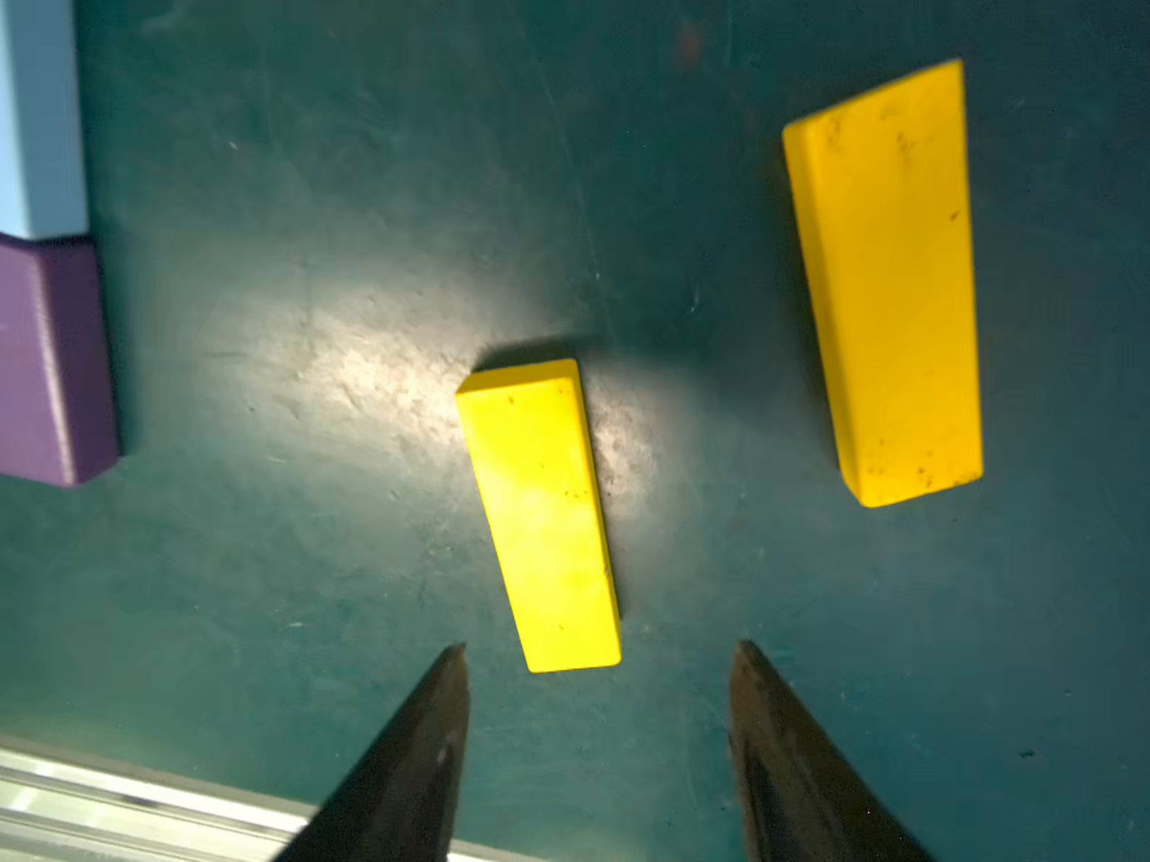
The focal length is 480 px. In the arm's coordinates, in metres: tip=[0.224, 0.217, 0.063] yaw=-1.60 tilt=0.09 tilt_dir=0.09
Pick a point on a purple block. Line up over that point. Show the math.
Purple block: pixel (16, 274)
Going straight down, the gripper lands at: (591, 551)
Gap right in the image ~ -0.129 m
Gap up in the image ~ 0.069 m
Image right, in the arm's axes = (cos(yaw), sin(yaw)) = (cos(-1.60), sin(-1.60)) = (-0.029, -1.000)
Image up, in the arm's axes = (-sin(yaw), cos(yaw)) = (1.000, -0.029)
Move = gap right * image right + gap up * image up = -0.129 * (-0.029, -1.000) + 0.069 * (1.000, -0.029) = (0.073, 0.127) m
Target = tip + move = (0.224, 0.217) + (0.073, 0.127) = (0.297, 0.344) m
Length of the move = sqrt(0.073**2 + 0.127**2) = 0.146 m
Already lined up (within 0.02 m)? 0.146 >= 0.02, so no
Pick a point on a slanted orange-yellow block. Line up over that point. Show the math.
Slanted orange-yellow block: pixel (878, 154)
Going straight down, the gripper lands at: (591, 551)
Gap right in the image ~ 0.057 m
Gap up in the image ~ 0.093 m
Image right, in the arm's axes = (cos(yaw), sin(yaw)) = (cos(-1.60), sin(-1.60)) = (-0.029, -1.000)
Image up, in the arm's axes = (-sin(yaw), cos(yaw)) = (1.000, -0.029)
Move = gap right * image right + gap up * image up = 0.057 * (-0.029, -1.000) + 0.093 * (1.000, -0.029) = (0.091, -0.060) m
Target = tip + move = (0.224, 0.217) + (0.091, -0.060) = (0.315, 0.157) m
Length of the move = sqrt(0.091**2 + (-0.060)**2) = 0.109 m
Already lined up (within 0.02 m)? 0.109 >= 0.02, so no
